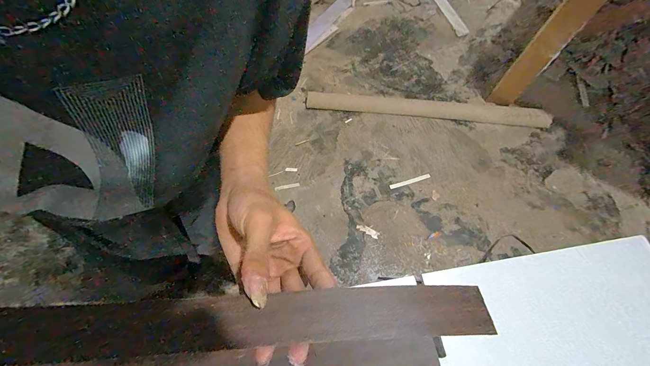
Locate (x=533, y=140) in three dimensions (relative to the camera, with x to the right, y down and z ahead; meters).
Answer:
(1.055, -0.215, 1.426)

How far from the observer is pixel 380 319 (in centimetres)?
73.2

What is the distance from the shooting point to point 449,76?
160.9 cm

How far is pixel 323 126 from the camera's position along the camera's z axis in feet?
4.971

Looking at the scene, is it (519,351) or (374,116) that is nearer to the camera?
(519,351)

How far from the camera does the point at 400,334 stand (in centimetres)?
70.8

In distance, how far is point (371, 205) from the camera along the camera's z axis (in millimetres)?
1336

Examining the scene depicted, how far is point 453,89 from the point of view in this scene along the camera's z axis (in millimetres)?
1560

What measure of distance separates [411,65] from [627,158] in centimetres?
117.4

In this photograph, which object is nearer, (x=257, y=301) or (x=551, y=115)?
(x=257, y=301)

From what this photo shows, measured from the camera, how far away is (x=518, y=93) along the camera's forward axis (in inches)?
59.23

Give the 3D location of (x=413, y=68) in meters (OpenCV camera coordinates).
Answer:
(0.513, -0.667, 1.633)

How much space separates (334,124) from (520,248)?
1033 mm

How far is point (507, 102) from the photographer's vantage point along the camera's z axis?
155.1 centimetres

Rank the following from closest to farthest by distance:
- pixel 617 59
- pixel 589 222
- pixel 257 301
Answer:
pixel 257 301 < pixel 589 222 < pixel 617 59

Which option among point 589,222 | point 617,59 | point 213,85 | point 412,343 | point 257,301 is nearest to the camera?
point 257,301

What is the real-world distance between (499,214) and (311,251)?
1.337 metres

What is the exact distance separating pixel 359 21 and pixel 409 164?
1.047 meters

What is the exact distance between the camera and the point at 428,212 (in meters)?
1.305

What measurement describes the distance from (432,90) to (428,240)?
2.710ft

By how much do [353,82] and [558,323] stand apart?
136.0 centimetres

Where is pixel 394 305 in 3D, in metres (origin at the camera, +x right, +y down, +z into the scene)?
(0.182, 0.321, 0.740)
